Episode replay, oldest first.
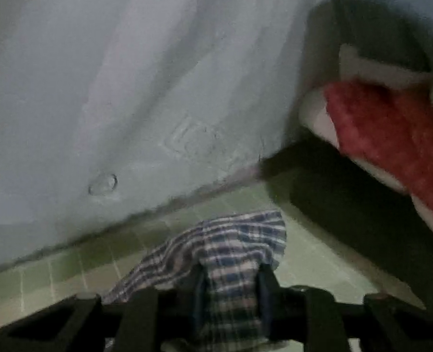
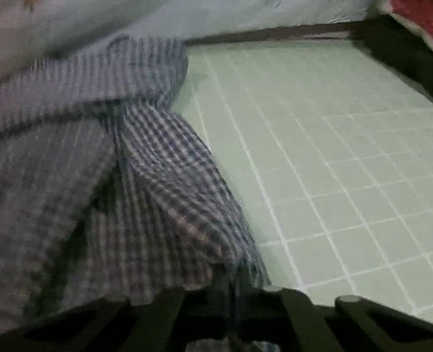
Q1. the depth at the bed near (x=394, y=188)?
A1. 33.5 cm

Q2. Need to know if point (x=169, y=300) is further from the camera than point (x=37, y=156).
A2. No

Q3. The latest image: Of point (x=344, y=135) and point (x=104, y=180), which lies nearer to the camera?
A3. Point (x=104, y=180)

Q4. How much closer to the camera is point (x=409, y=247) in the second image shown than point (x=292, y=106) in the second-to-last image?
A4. 10.2 cm

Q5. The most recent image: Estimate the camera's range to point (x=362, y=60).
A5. 62.8 cm

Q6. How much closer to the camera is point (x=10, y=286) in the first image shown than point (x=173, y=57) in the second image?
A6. 14.9 cm

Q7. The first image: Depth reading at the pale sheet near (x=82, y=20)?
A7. 23.9 cm

